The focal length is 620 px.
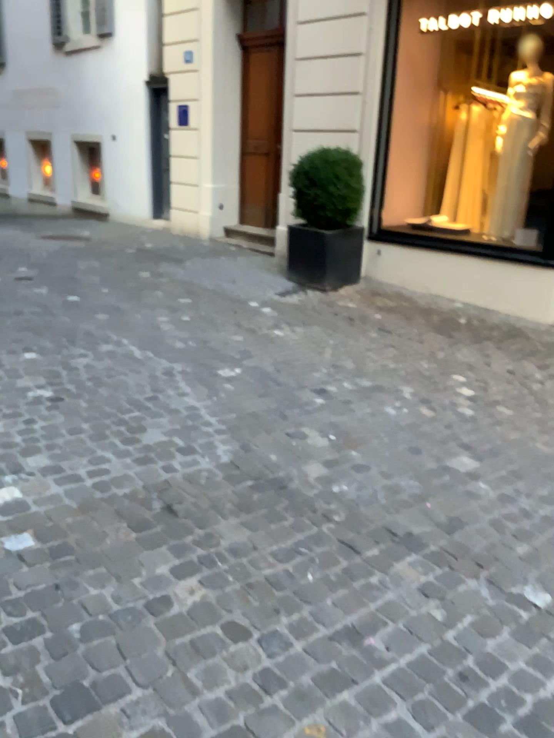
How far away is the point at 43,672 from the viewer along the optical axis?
1588 mm

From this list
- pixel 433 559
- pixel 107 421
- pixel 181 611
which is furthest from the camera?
pixel 107 421

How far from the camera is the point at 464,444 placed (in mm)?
3357

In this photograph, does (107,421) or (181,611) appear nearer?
(181,611)

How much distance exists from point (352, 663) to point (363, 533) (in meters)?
0.68

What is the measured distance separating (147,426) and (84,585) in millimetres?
1204

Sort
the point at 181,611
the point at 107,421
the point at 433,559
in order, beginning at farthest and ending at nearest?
the point at 107,421
the point at 433,559
the point at 181,611

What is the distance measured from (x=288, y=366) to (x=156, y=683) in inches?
109

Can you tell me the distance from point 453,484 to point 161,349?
2.20 metres

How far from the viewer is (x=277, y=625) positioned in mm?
1850

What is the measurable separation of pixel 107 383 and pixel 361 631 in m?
2.17

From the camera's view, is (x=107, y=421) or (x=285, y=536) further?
(x=107, y=421)

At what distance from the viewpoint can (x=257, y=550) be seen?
220cm

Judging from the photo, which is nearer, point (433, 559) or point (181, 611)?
point (181, 611)

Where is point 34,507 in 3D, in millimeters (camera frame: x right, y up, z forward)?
(-883, -537, 2277)

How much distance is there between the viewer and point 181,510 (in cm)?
239

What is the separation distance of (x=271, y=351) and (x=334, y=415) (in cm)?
108

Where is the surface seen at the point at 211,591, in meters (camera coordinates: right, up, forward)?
(-0.21, -0.73, 1.97)

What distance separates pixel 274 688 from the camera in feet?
5.33

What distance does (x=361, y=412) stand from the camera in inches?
142

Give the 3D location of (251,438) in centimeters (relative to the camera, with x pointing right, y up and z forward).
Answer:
(-12, -39, 310)

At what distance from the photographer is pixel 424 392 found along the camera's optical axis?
4094mm

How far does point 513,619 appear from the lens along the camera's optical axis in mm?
2012
